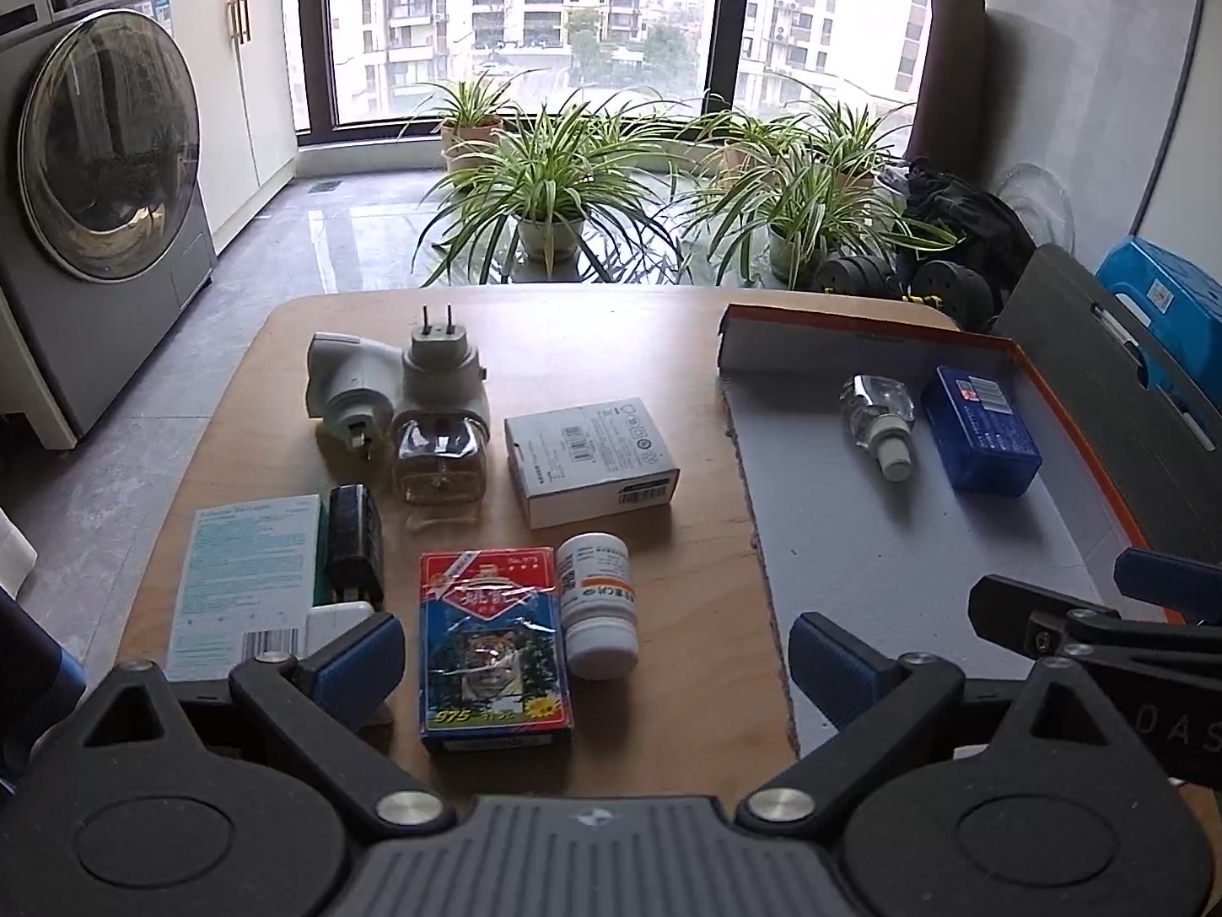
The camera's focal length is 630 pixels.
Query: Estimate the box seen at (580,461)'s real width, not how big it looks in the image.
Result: Roughly 3.0 in.
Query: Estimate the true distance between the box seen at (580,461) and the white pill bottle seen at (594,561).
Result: Roughly 2.5 in.
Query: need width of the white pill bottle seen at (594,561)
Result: Roughly 1.2 in.
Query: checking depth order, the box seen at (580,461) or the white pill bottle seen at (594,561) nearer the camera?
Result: The white pill bottle.
